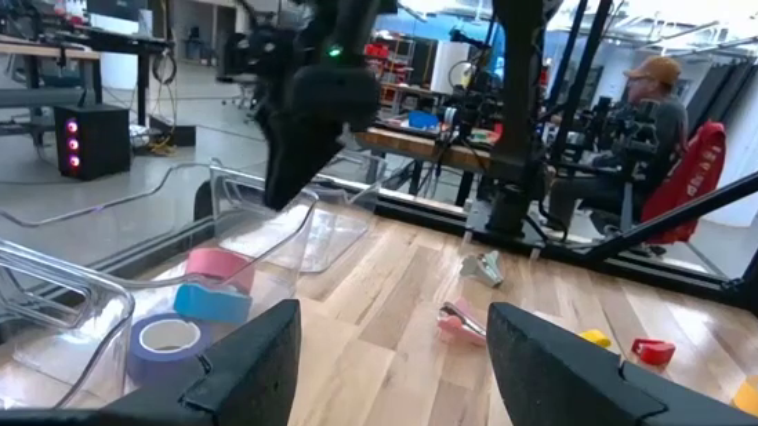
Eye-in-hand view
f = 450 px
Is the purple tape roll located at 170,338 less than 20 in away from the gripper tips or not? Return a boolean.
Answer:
true
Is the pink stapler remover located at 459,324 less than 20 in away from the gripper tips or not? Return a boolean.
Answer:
true
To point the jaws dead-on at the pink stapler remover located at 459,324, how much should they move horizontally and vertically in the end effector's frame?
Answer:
3.7 in right / 6.8 in down
